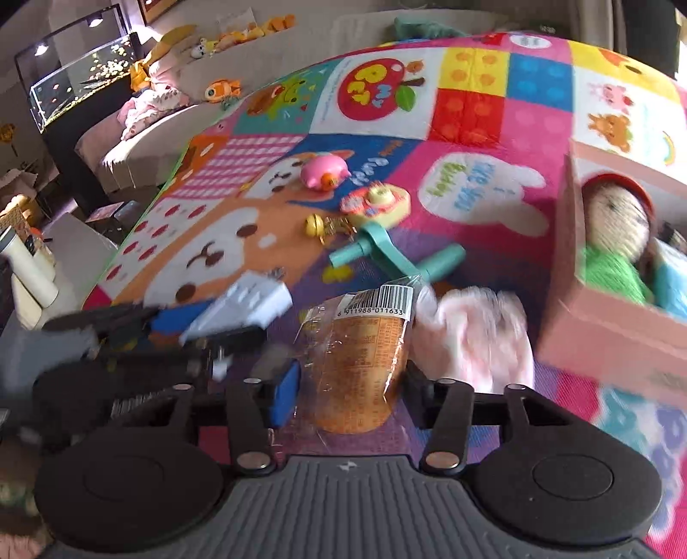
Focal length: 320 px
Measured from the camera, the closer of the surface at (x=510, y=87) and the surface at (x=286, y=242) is the surface at (x=286, y=242).
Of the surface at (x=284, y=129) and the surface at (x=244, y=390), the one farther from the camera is the surface at (x=284, y=129).
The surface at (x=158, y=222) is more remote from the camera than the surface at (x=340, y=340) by 296 mm.
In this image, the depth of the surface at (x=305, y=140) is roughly 461 mm.
